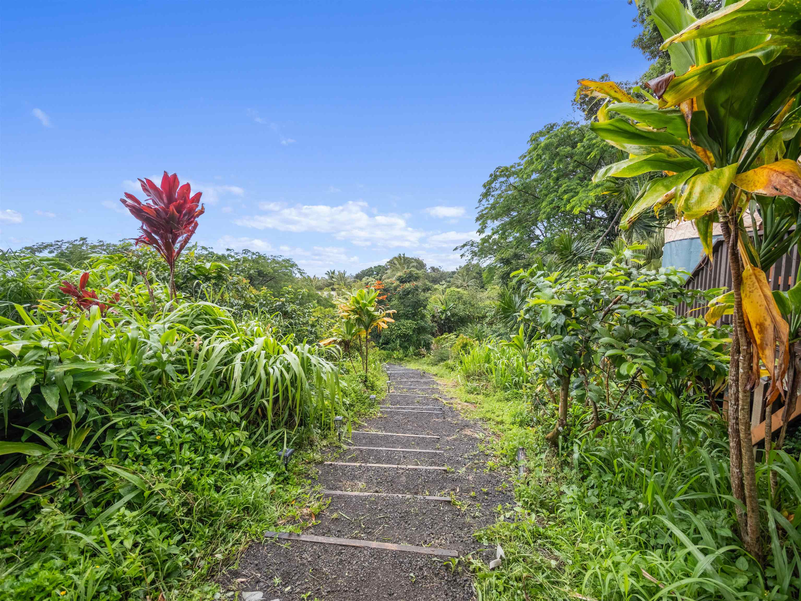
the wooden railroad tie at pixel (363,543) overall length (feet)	4.6
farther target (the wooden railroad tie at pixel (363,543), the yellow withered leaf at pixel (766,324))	wooden railroad tie
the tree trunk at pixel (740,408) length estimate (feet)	6.2
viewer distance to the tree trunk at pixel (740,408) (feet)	6.8
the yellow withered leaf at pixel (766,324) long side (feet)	2.1
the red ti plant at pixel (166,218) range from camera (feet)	11.9
